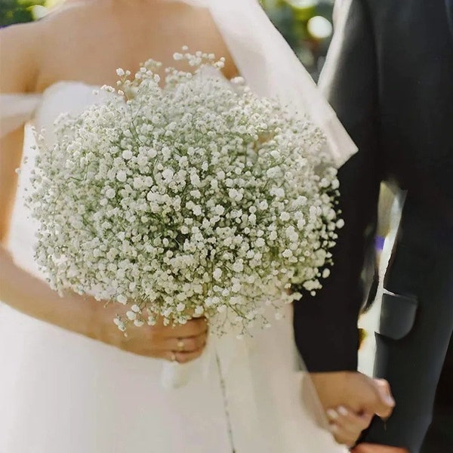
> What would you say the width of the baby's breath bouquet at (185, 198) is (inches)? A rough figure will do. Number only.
13
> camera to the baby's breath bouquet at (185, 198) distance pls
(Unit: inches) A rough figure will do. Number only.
43
